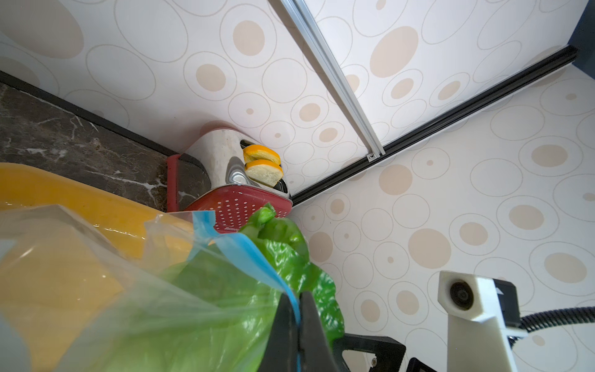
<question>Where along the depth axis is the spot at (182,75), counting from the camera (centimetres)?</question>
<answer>42.3 cm</answer>
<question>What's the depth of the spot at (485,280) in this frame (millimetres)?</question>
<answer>162 mm</answer>
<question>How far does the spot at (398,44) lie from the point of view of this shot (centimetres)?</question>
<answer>46.0 cm</answer>
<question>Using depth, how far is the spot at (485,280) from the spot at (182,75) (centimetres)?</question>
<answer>53.8 cm</answer>
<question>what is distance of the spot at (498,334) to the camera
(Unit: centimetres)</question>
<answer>14.7 cm</answer>
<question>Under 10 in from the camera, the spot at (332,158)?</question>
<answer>no</answer>
